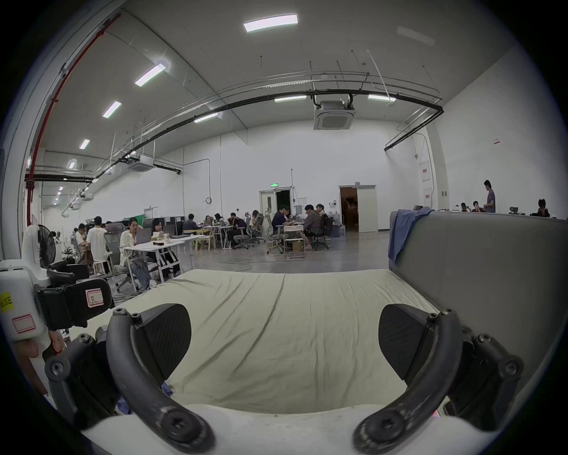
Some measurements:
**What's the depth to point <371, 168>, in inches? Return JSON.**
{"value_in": 261.9}

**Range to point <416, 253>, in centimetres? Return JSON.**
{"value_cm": 84.9}

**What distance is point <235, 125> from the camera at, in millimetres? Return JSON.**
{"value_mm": 6080}

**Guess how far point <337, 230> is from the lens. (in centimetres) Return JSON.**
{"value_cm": 615.4}

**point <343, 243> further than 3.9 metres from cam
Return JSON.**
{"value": true}

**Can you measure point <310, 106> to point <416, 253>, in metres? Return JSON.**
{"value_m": 7.141}

